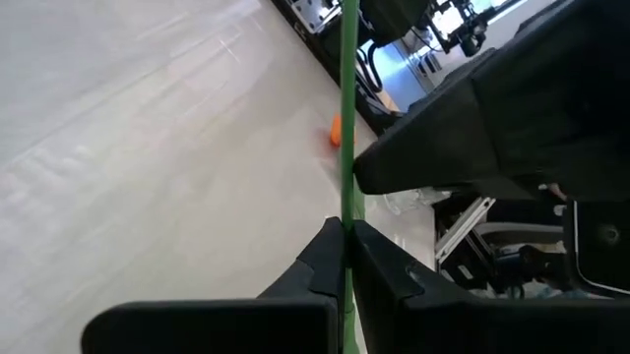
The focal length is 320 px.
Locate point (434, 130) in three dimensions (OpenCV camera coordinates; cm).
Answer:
(3.4, -1.5, 9.4)

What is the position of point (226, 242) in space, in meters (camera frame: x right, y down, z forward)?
(-0.071, 0.048, 0.247)

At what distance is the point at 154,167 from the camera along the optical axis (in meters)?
0.225

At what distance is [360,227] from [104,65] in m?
0.231

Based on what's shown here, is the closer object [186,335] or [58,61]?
[186,335]

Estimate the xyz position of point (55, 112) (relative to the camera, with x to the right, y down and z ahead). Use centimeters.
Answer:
(-15.9, -4.1, 19.1)

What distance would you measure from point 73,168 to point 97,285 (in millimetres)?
70

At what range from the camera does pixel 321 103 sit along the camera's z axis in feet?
1.463

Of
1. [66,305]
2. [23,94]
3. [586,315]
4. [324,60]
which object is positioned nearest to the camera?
[586,315]

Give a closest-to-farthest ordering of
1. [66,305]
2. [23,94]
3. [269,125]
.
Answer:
1. [66,305]
2. [23,94]
3. [269,125]

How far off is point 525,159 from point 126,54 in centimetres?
27.2

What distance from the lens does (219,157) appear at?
273mm

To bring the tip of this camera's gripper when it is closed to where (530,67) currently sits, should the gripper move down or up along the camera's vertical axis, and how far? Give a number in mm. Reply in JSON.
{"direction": "up", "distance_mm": 47}

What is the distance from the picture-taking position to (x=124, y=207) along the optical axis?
200mm

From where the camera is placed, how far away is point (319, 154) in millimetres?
393

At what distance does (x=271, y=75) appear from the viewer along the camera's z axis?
38.1cm

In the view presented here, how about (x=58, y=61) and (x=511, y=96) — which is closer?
(x=511, y=96)

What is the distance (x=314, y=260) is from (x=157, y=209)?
17.7 cm

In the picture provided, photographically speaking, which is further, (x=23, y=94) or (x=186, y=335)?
(x=23, y=94)

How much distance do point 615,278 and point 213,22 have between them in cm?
37.8

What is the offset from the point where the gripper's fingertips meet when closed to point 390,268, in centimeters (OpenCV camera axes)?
(0.6, 0.1, -3.9)

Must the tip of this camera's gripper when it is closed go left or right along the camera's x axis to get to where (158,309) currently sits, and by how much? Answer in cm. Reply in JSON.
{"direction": "left", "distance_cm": 2.8}

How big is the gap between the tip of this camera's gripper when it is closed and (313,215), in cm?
23.1

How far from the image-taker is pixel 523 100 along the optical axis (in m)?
0.083

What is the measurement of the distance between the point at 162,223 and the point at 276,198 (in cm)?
11.3

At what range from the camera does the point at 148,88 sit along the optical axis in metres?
0.246

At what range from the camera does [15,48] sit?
188 millimetres
